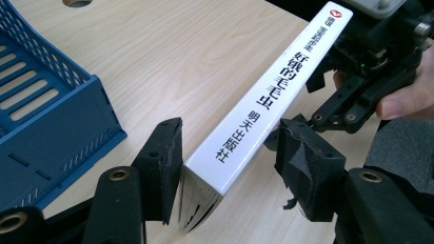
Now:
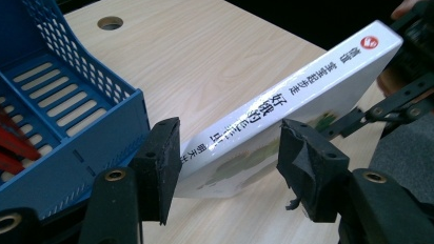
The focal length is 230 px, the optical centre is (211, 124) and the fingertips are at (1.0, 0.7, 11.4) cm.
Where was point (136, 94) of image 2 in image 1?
[91, 81]
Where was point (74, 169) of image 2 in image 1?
[17, 173]
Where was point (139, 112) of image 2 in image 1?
[99, 102]
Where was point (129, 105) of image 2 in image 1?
[83, 95]
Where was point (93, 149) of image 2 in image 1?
[42, 147]
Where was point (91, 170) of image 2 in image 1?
[42, 173]
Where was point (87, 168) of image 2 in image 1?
[37, 170]
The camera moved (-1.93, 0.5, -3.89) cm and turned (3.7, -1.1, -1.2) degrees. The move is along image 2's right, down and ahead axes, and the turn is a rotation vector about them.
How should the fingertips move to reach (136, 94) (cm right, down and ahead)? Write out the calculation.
Match in image 1: (91, 81)
Lens distortion: small
Without the rotation = (91, 81) rotated by (-3.7, 1.1, 1.2) degrees = (98, 94)
Shift in x = 98 - 136 = -38 px
Pixels from centre = 98 - 211 = -113 px
Depth = (focal length · move right - pixels from centre · move ahead) / shift = (230 · (-1.93) - (-113) · (-3.89)) / (-38) = (-443.9 - 439.57) / (-38) = -883.47 / (-38) = 23.2 cm
Right of the camera ≈ -7.6 cm
Down from the camera ≈ -3.2 cm
From the fingertips = (right, down, depth) - fingertips = (-7.6, -3.2, 23.2) - (1.0, 0.7, 11.4) = (-8.6, -3.9, 11.8) cm
Would closing now pinch that exact spot? no
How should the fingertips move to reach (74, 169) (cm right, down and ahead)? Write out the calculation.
Match in image 1: (17, 173)
Lens distortion: small
Without the rotation = (17, 173) rotated by (-3.7, 1.1, 1.2) degrees = (20, 184)
Shift in x = 20 - 74 = -54 px
Pixels from centre = 20 - 211 = -191 px
Depth = (focal length · move right - pixels from centre · move ahead) / shift = (230 · (-1.93) - (-191) · (-3.89)) / (-54) = (-443.9 - 742.99) / (-54) = -1186.89 / (-54) = 22.0 cm
Right of the camera ≈ -13.3 cm
Down from the camera ≈ 4.4 cm
From the fingertips = (right, down, depth) - fingertips = (-13.3, 4.4, 22.0) - (1.0, 0.7, 11.4) = (-14.3, 3.7, 10.6) cm
Would closing now pinch that exact spot? no
